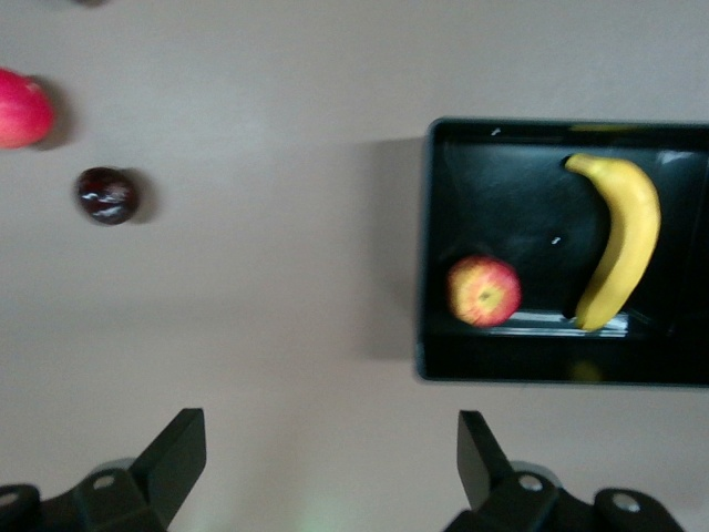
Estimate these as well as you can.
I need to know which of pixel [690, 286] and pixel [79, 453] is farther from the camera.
pixel [79, 453]
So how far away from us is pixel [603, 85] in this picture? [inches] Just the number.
17.0
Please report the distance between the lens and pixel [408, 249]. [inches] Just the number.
19.0
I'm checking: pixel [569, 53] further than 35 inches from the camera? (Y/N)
N
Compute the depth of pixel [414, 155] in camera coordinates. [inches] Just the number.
17.9
